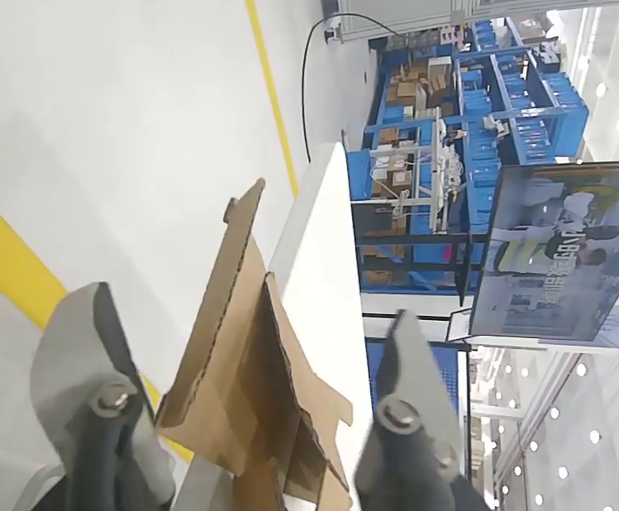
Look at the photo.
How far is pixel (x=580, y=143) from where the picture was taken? 4.11 m
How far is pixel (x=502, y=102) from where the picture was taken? 4.49 m
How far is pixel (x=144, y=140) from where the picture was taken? 1.03 m
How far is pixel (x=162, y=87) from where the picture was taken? 1.11 m
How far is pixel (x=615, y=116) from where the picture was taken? 5.18 m
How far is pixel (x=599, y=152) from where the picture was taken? 5.36 m
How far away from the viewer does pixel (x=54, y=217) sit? 0.75 m
